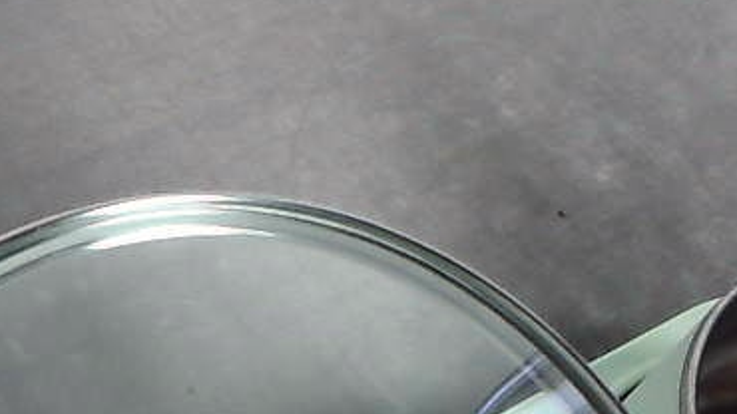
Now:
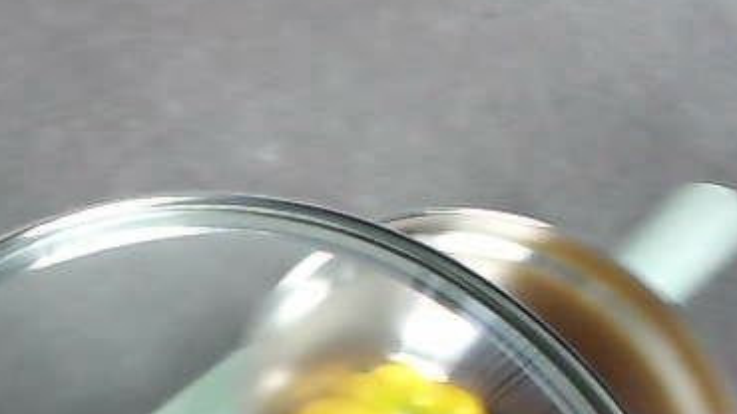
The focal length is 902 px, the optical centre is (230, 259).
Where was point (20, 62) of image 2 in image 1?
[365, 48]
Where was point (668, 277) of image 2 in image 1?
out of view
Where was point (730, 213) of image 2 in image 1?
out of view
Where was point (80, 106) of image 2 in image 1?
[420, 98]
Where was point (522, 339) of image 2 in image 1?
moved
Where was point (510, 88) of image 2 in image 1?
out of view
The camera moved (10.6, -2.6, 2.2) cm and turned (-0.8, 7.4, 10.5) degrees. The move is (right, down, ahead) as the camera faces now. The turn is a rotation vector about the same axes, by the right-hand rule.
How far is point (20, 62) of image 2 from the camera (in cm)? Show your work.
In image 1: (365, 48)
Lens distortion: small
Corrected for the turn = (365, 48) rotated by (0.8, -7.4, -10.5) degrees = (207, 26)
Disparity in x = 207 - 20 = 187 px
Pixels from centre = 207 - 230 = -23 px
Depth = (focal length * move right - pixels from centre * move ahead) / disparity = (902 * 10.6 - (-23) * 2.2) / 187 = (9561.2 - (-50.6)) / 187 = 9611.8 / 187 = 51.4 cm
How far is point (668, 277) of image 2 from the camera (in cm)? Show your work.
In image 1: out of view, so can't triangulate
Depth ~ 33.9 cm
